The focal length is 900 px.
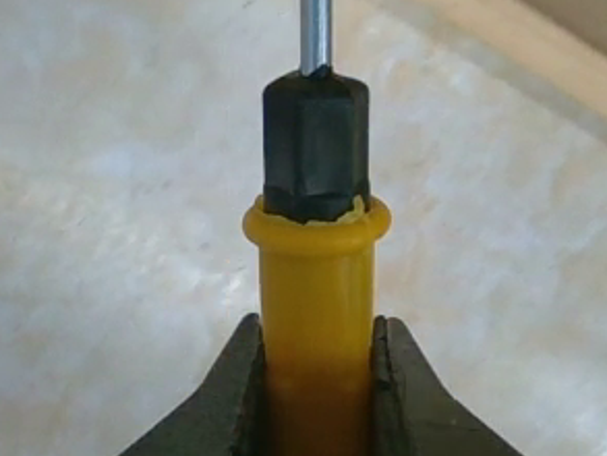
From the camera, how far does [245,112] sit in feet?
0.890

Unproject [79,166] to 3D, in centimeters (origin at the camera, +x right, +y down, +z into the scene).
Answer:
(-6.7, -1.8, 27.0)

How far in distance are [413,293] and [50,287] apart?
120 millimetres

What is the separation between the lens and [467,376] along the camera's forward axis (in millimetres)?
329

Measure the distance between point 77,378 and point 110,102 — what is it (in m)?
0.097

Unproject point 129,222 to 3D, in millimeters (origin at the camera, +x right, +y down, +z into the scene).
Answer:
(-54, -2, 280)

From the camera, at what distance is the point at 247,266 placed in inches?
11.58

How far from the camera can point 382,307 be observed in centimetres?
30.9

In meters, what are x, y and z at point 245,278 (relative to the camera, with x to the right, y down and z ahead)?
(-0.019, 0.017, 0.296)

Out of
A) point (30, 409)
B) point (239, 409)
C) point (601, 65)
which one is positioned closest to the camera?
point (239, 409)

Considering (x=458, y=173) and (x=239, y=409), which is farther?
(x=458, y=173)

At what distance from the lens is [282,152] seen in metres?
0.111

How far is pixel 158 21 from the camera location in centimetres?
25.5

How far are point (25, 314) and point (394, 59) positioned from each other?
0.463 ft

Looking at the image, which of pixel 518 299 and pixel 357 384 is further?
pixel 518 299

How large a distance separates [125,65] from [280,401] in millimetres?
162

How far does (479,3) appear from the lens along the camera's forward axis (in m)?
0.260

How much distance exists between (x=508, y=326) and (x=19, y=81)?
0.186 meters

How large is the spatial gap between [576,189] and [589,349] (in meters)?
0.068

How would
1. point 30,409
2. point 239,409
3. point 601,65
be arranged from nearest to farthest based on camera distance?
point 239,409, point 601,65, point 30,409

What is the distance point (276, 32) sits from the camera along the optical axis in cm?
26.2

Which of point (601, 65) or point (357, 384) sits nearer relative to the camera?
point (357, 384)

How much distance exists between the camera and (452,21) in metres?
0.262
